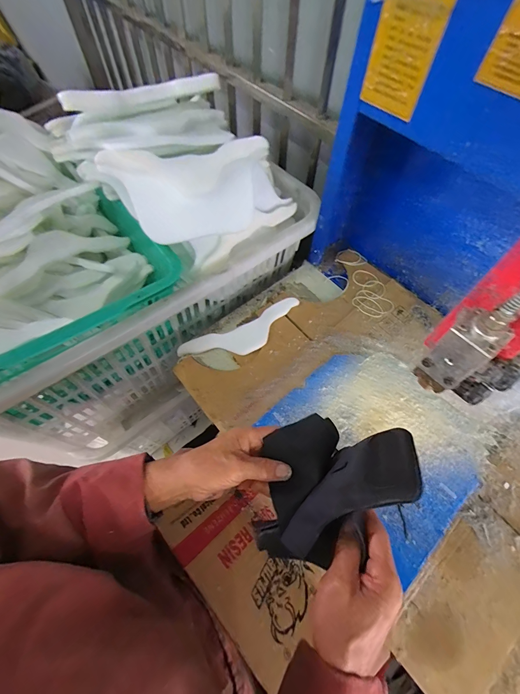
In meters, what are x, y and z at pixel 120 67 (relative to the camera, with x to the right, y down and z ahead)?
(-0.544, -1.090, 1.193)

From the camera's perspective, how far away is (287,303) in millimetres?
621

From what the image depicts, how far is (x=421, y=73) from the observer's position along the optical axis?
348 mm

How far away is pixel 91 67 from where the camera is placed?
1357 millimetres

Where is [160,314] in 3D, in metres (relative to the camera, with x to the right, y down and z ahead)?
(-0.159, -0.051, 0.489)

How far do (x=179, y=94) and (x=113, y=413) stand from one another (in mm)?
645

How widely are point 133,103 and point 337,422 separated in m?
0.62

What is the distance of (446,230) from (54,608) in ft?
2.29

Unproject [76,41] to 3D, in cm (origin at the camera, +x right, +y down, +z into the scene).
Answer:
(-75.2, -124.9, 124.8)

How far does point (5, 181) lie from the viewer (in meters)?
0.54

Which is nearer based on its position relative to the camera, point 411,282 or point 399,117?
point 399,117

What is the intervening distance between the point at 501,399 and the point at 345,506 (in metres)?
0.40

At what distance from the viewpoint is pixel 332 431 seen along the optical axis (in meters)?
0.37

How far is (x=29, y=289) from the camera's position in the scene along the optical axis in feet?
1.77

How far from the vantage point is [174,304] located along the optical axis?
1.640 ft

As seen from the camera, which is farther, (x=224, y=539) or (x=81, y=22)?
(x=81, y=22)

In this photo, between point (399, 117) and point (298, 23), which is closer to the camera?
point (399, 117)

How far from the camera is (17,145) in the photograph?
558 millimetres

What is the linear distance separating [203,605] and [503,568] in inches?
16.28

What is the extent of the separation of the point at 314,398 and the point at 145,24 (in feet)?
4.07

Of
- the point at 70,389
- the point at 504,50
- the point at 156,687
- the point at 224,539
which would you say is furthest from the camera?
the point at 70,389

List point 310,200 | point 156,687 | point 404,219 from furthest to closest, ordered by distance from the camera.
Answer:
point 310,200 > point 404,219 > point 156,687

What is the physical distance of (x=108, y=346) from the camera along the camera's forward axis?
1.510ft
